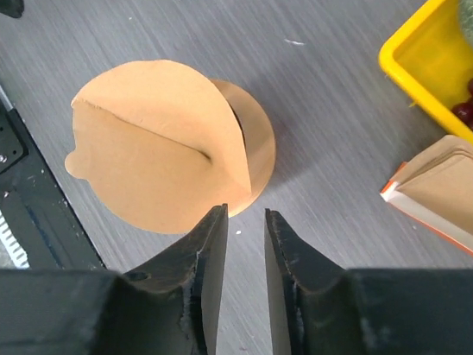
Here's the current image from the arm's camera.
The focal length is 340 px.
[request] how much do we shift the wrist sideways to center the fingers on the orange-and-white carton @ (458, 194)
[reply] Right: 19.9 centimeters.
[request] What forward distance along the approach axis separates the fingertips from the orange-and-white carton @ (458, 194)?
[reply] 10.8 centimeters.
